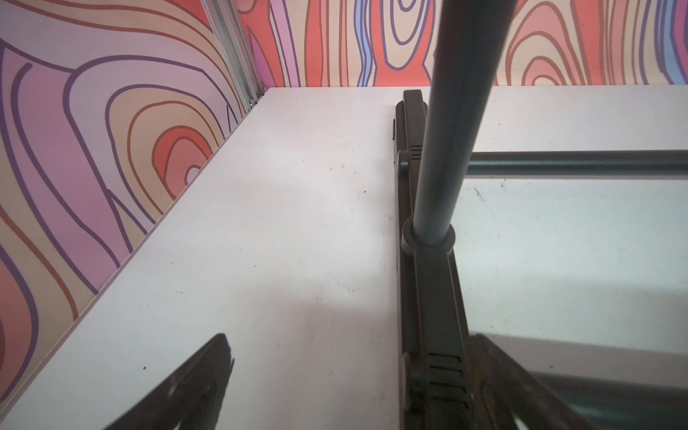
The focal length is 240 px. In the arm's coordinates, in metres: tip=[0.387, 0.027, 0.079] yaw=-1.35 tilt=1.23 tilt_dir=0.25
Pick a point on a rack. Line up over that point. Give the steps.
Rack: at (429, 298)
Going straight down, the gripper lands at: (353, 384)
Gap right in the picture ≈ 0.045 m
Gap up in the picture ≈ 0.031 m
Picture right, in the arm's axes = (cos(yaw), sin(yaw)) = (cos(-1.35), sin(-1.35)) = (0.219, -0.976)
Picture up, in the arm's axes = (-sin(yaw), cos(yaw)) = (0.976, 0.219)
Move = gap right × picture right + gap up × picture up = 0.045 × (0.219, -0.976) + 0.031 × (0.976, 0.219) = (0.040, -0.037) m
Target = tip + move = (0.387, 0.027) + (0.040, -0.037) = (0.427, -0.010) m
Distance to move = √(0.040² + (-0.037)²) = 0.054 m
Lined up already (within 0.02 m)? 0.054 ≥ 0.02, so no
